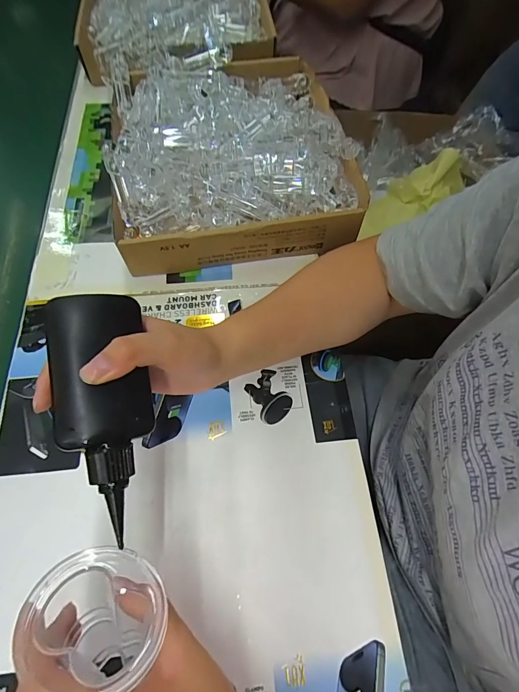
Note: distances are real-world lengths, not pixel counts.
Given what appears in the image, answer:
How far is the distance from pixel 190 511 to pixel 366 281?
0.272 meters

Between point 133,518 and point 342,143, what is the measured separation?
0.454m

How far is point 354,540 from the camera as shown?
31.3cm

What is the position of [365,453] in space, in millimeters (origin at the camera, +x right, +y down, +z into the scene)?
(140, 142, 479)

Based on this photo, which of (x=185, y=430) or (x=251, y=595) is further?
(x=185, y=430)

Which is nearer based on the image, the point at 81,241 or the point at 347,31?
the point at 81,241

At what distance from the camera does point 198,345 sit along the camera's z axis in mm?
250

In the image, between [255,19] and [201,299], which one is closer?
[201,299]

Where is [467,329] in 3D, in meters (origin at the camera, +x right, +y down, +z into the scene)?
(0.182, -0.014, 0.318)

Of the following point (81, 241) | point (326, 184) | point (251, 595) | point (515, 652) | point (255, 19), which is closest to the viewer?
point (515, 652)

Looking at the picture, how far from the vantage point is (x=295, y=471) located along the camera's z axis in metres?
0.338

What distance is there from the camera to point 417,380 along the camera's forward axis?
1.600ft

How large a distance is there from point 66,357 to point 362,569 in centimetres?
28.1

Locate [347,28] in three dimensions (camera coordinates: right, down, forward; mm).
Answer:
(178, -638, 730)

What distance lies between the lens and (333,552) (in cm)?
31.0

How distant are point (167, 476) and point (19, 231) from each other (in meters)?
1.381

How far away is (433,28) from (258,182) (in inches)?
27.47

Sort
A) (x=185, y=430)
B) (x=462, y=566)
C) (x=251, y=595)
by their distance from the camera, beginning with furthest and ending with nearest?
1. (x=185, y=430)
2. (x=251, y=595)
3. (x=462, y=566)

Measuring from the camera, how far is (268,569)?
0.304 m

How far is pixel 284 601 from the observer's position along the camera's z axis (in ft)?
0.955

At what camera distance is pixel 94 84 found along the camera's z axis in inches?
23.40

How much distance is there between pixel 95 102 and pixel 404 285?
0.580 metres

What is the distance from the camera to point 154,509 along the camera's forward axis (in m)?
0.318
